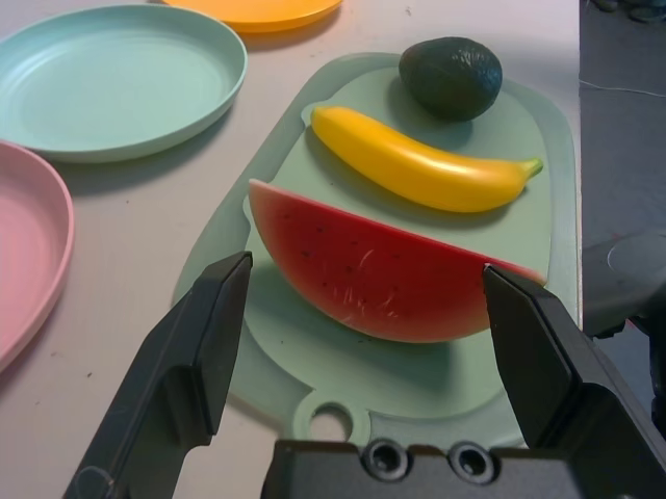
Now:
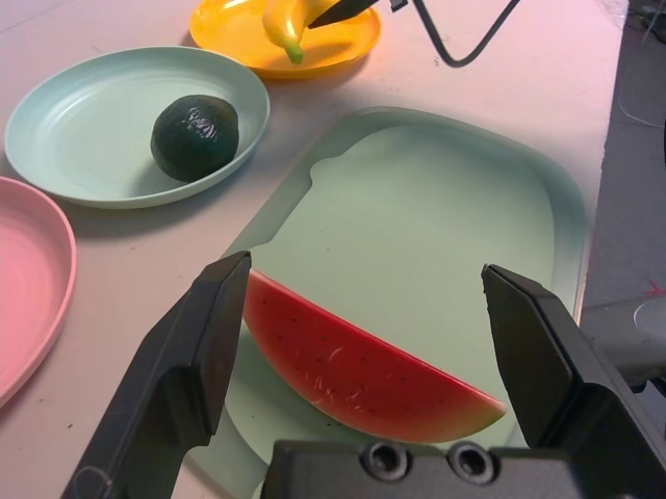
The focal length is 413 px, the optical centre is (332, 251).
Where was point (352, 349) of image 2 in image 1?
[384, 250]
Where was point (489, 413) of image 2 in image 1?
hidden
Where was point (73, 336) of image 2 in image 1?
[77, 288]
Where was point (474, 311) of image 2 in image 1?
[480, 232]
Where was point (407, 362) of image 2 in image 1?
[443, 251]
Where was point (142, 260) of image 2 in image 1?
[138, 211]
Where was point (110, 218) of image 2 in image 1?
[98, 174]
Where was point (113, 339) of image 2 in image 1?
[121, 287]
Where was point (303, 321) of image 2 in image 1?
[330, 229]
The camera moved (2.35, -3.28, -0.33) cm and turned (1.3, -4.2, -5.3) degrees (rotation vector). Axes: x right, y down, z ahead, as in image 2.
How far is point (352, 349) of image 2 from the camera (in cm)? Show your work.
Match in image 1: (384, 250)
Lens distortion: small
Without the rotation = (384, 250) rotated by (-1.3, 4.2, 5.3) degrees = (415, 266)
Disparity in y = 266 − 349 = -83 px
Pixels from centre = 266 − 251 = 15 px
Depth = (focal length × move down − pixels from centre × move ahead) ÷ disparity = (413 × (-3.28) − 15 × (-0.33)) ÷ (-83) = (-1354.64 − (-4.95)) ÷ (-83) = -1349.69 ÷ (-83) = 16.3 cm
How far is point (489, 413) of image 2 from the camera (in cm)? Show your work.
Match in image 1: hidden, so can't triangulate
Depth ≈ 14.1 cm
